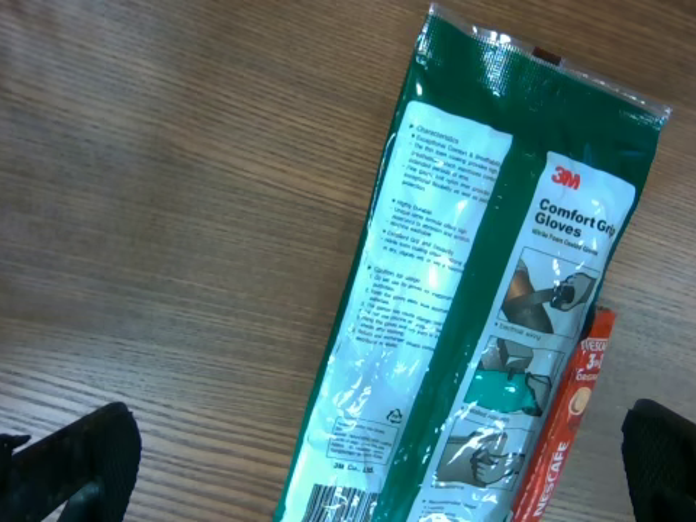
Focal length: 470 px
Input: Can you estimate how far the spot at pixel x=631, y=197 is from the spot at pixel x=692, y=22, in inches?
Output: 3.8 inches
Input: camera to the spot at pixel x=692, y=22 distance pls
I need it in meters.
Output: 0.230 meters
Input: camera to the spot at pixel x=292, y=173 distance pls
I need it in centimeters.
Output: 23.3 centimeters
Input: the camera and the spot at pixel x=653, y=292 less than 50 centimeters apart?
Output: Yes
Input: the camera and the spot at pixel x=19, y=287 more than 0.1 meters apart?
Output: Yes
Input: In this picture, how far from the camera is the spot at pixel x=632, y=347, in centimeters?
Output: 25.8 centimeters
